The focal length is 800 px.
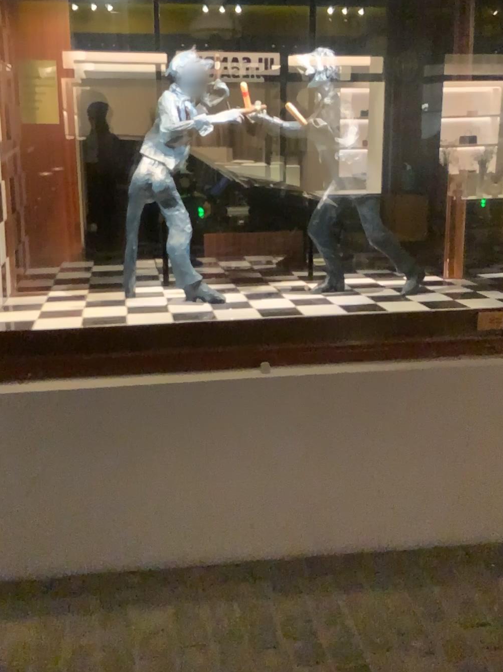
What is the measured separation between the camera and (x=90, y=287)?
9.99 ft

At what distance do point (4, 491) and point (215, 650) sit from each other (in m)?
0.82

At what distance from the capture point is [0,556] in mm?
2599

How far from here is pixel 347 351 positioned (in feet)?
9.02

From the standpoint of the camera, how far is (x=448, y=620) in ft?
8.03

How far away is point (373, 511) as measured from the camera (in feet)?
9.17

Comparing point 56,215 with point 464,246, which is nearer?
point 56,215

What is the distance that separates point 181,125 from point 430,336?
1.12m

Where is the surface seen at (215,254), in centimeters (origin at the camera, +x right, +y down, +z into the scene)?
(-17, -38, 373)

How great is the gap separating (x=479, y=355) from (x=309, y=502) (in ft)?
2.51

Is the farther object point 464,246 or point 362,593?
point 464,246

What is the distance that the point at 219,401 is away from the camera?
2601 millimetres

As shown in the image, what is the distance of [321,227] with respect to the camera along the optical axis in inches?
119

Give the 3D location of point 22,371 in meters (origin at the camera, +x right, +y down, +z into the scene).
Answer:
(-0.73, 0.11, 2.57)

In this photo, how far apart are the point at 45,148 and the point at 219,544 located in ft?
4.63

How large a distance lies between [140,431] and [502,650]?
1244 millimetres

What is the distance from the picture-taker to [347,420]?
106 inches

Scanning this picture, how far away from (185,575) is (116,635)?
35 cm

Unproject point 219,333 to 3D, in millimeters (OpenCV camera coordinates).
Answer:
(-109, -10, 2704)

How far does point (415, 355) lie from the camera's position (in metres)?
2.74
